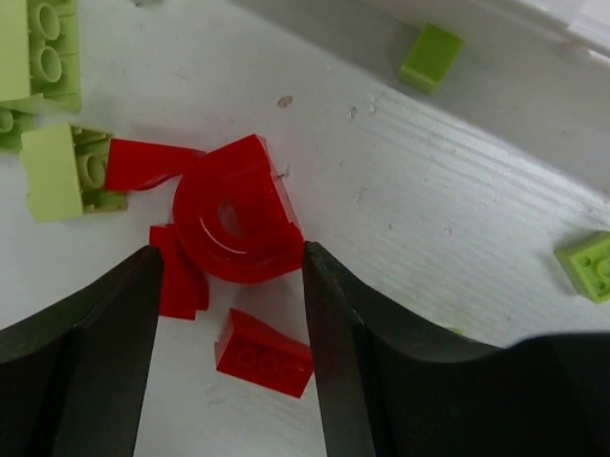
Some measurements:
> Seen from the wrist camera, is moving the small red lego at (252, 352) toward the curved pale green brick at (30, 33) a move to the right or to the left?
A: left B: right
A
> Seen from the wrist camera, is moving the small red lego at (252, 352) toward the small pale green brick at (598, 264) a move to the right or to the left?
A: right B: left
A
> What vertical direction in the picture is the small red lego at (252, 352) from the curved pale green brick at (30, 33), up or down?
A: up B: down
B
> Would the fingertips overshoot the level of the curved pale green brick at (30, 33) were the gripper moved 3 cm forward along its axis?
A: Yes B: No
B
